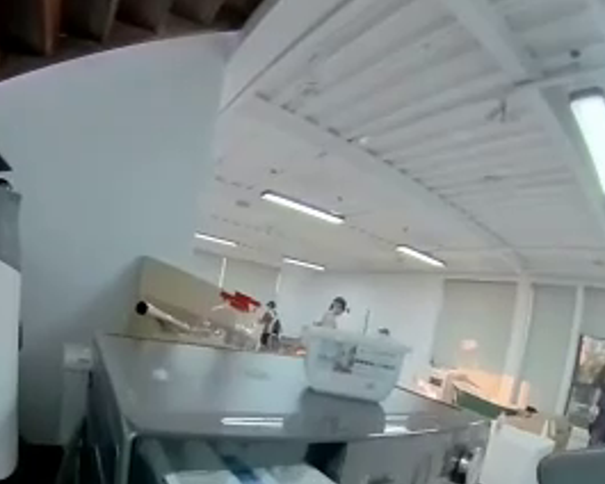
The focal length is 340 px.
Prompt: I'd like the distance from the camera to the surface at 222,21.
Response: 174.9 centimeters

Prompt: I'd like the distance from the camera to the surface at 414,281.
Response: 580.1 centimeters

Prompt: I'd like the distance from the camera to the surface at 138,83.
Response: 153.2 centimeters

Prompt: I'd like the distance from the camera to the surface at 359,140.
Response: 313.8 centimeters

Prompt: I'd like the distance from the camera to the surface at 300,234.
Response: 520.7 centimeters

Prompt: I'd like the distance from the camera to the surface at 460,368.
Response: 525.2 centimeters

